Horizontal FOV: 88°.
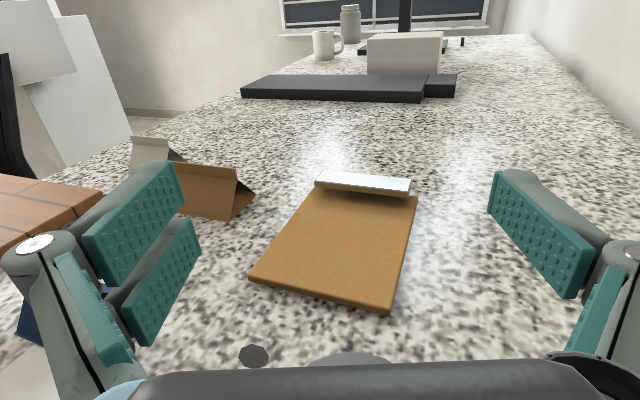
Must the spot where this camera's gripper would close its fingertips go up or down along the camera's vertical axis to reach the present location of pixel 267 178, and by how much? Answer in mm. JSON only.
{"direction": "up", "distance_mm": 29}

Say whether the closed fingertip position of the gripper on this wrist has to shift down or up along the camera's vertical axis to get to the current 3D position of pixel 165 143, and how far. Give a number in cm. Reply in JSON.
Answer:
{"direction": "up", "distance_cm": 7.8}

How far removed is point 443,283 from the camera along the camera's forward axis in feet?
0.86

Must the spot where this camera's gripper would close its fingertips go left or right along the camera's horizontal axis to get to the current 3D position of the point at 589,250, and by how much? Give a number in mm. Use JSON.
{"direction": "right", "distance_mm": 62}

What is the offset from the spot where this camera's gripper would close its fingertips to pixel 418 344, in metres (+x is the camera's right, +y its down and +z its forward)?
(0.059, 0.096, 0.087)

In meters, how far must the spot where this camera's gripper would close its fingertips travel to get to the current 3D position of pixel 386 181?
0.23

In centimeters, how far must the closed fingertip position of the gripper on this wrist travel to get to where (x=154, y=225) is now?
6.6

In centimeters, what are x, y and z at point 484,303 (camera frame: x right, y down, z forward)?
(12.1, 7.6, 24.4)

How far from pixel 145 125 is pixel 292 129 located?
3629mm

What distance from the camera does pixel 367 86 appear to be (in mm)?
714

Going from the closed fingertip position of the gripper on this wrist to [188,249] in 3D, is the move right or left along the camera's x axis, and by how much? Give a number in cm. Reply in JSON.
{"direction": "left", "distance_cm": 6.0}

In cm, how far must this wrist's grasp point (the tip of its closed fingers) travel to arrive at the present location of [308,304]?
14.7

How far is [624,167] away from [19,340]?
620mm

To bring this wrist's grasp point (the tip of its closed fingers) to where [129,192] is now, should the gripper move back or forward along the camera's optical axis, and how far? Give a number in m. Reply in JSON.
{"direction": "back", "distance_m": 0.031}

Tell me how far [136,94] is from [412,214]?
4.29m

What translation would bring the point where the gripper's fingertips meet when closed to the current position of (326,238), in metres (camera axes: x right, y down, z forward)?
(0.000, 0.036, 0.176)

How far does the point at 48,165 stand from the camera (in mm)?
1036

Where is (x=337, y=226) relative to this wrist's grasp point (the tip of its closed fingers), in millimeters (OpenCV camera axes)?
(11, 26, 191)

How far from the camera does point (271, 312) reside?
0.823 ft

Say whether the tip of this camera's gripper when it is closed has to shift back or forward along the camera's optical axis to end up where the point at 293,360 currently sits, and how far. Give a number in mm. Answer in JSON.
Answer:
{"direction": "forward", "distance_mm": 84}
